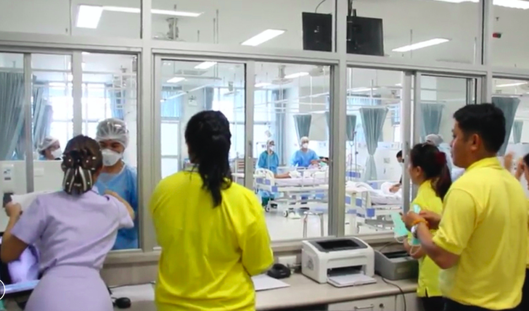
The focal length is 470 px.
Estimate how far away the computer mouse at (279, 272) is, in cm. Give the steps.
Edge pixels: (267, 272), (290, 272)
Actual size ≈ 15.0 cm
Apparent size = 290 - 267 = 23 px
Depth = focal length * actual size / apparent size = 470 * 15.0 / 23 = 306.5 cm
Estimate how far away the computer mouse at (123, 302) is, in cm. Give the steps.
Edge pixels: (113, 303), (131, 303)
Actual size ≈ 8.9 cm
Apparent size = 131 - 113 = 18 px
Depth = focal length * actual size / apparent size = 470 * 8.9 / 18 = 232.4 cm
